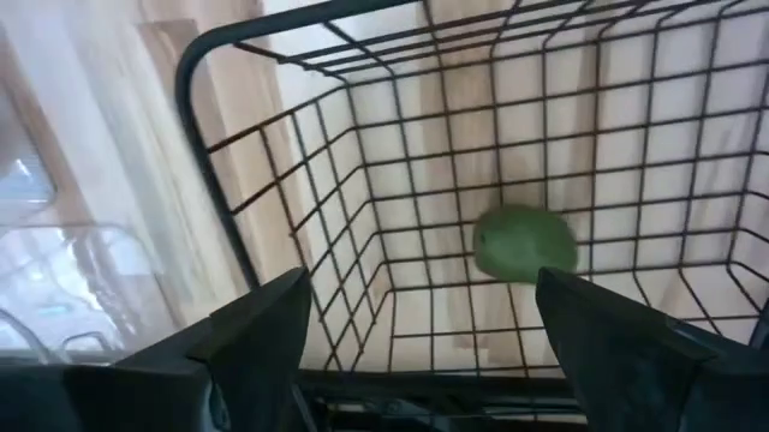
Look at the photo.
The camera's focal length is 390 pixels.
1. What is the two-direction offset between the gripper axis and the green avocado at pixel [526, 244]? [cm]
7 cm to the right, then 4 cm down
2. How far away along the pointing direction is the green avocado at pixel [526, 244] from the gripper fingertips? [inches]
around 4 in
